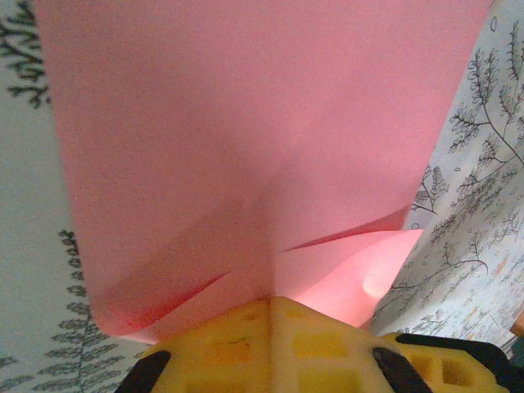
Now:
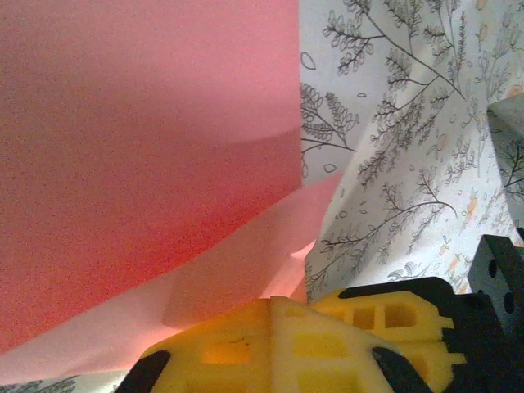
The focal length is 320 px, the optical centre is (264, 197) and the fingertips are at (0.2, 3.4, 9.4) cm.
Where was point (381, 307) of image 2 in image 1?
[438, 360]
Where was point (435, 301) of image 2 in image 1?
[492, 368]
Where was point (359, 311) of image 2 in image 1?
[416, 359]
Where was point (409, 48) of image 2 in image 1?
[503, 133]
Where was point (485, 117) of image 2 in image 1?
out of view
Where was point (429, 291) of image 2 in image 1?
[486, 357]
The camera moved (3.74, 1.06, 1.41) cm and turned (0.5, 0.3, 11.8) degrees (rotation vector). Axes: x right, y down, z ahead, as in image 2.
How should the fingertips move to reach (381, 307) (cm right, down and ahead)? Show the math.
Match in image 1: (438, 360)
Lens distortion: small
Corrected for the turn = (438, 360) rotated by (-0.5, -0.3, -11.8) degrees = (466, 324)
Shift in x = 466 - 381 = 85 px
Pixels from centre = 466 - 264 = 202 px
Depth = (focal length × move right - pixels from centre × move ahead) / shift = (320 × 3.74 - 202 × 1.41) / 85 = (1196.8 - 284.82) / 85 = 911.98 / 85 = 10.7 cm
Right of the camera = (x - centre x) × depth / focal length = (381 - 264) × 10.7 / 320 = 3.9 cm
Down from the camera = (y - centre y) × depth / focal length = (307 - 197) × 10.7 / 320 = 3.7 cm
Offset = (right, down, depth) - fingertips = (3.9, 3.7, 10.7) - (0.2, 3.4, 9.4) = (3.7, 0.3, 1.3) cm
Between the fingers? maybe
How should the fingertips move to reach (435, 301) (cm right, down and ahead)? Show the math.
Match in image 1: (492, 368)
Lens distortion: small
Corrected for the turn = (492, 368) rotated by (-0.5, -0.3, -11.8) degrees = (521, 321)
Shift in x = 521 - 435 = 86 px
Pixels from centre = 521 - 264 = 257 px
Depth = (focal length × move right - pixels from centre × move ahead) / shift = (320 × 3.74 - 257 × 1.41) / 86 = (1196.8 - 362.37) / 86 = 834.43 / 86 = 9.7 cm
Right of the camera = (x - centre x) × depth / focal length = (435 - 264) × 9.7 / 320 = 5.2 cm
Down from the camera = (y - centre y) × depth / focal length = (301 - 197) × 9.7 / 320 = 3.2 cm
Offset = (right, down, depth) - fingertips = (5.2, 3.2, 9.7) - (0.2, 3.4, 9.4) = (5.0, -0.2, 0.3) cm
Between the fingers? no
